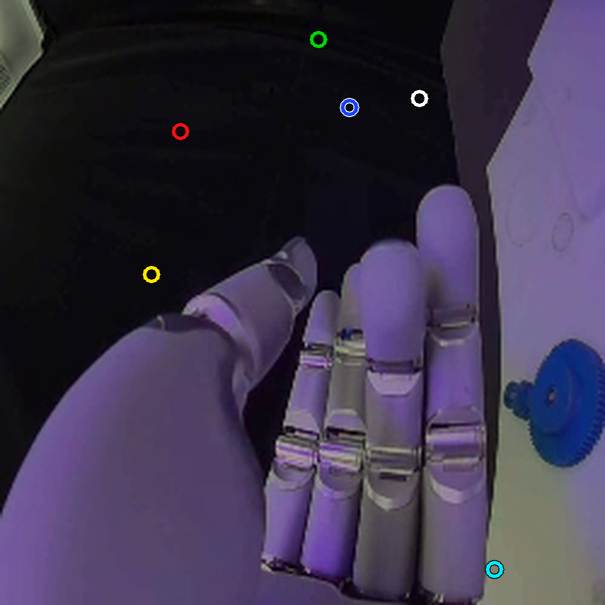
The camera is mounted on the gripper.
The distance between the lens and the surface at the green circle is 41 inches.
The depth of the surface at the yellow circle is 28 inches.
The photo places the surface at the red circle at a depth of 34 inches.
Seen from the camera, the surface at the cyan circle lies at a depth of 8 inches.
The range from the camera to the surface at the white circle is 38 inches.
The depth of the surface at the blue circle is 36 inches.
